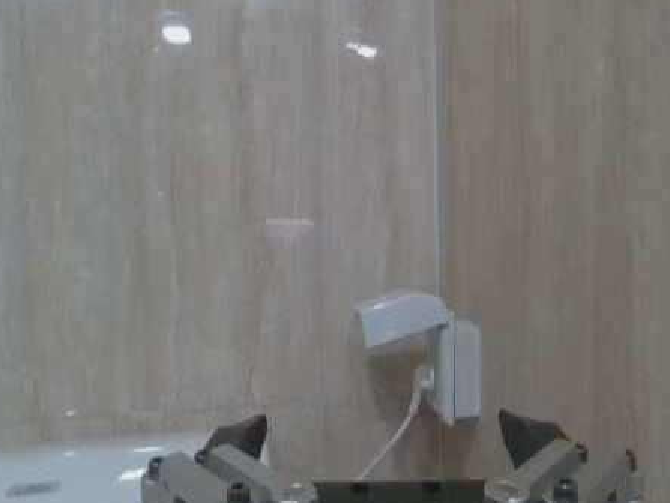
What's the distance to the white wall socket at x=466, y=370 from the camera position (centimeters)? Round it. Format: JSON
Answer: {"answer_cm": 61}
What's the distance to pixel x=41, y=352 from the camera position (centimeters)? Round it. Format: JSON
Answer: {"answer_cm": 62}
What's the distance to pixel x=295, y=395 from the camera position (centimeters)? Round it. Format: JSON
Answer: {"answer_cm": 64}
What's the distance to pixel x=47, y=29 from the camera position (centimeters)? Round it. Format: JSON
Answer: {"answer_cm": 67}
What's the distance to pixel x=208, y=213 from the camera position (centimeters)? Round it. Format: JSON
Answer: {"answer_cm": 66}
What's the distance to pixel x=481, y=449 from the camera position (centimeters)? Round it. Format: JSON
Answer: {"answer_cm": 62}
